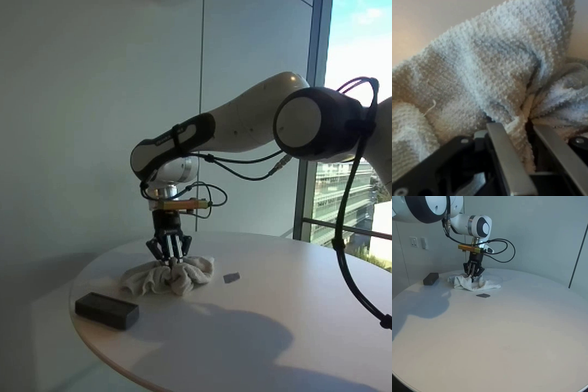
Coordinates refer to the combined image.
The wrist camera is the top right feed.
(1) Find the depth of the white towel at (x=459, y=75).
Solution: 0.139 m
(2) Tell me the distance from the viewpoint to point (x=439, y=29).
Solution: 0.175 m
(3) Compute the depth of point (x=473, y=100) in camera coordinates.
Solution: 0.136 m
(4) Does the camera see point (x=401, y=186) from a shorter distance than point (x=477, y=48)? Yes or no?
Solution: yes
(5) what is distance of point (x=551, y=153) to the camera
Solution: 0.110 m
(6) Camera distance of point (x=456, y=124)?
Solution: 0.136 m
